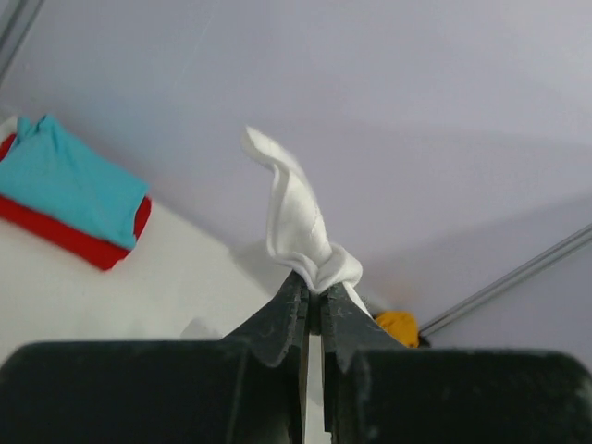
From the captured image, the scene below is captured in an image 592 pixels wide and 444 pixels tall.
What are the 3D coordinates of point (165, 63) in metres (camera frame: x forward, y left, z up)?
(0.701, 0.225, 0.274)

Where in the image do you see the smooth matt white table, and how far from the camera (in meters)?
(18, 296), 0.561 meters

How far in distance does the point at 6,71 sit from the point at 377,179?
71.1 cm

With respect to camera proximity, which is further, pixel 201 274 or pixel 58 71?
pixel 201 274

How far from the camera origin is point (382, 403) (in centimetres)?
3.1

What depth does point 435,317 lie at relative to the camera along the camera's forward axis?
3.906ft

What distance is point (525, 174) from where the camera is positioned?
0.859 meters

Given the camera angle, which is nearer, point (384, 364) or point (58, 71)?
point (384, 364)

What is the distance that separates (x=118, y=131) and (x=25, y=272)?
0.317 meters

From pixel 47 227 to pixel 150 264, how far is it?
0.591ft

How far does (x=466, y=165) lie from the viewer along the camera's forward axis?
842 millimetres

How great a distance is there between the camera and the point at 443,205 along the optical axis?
913mm

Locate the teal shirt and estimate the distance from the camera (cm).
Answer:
(65, 180), 69.0 cm

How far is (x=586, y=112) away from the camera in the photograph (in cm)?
76.3

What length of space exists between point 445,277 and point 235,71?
29.87 inches

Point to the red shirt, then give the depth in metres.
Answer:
(46, 231), 0.638 metres

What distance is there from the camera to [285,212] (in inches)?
5.86

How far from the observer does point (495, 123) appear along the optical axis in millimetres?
780

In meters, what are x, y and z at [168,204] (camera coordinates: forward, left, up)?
(0.896, 0.279, 0.038)

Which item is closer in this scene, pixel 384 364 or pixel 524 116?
pixel 384 364
